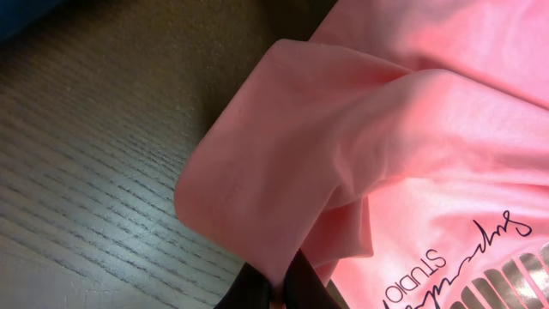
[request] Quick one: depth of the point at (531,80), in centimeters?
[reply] 17.3 cm
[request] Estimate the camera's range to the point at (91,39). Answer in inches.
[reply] 5.2 in
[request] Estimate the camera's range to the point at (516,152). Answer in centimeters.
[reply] 16.4 cm
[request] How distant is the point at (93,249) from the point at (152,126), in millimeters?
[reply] 71 mm
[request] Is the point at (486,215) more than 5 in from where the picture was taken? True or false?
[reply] True
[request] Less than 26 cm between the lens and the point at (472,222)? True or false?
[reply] True
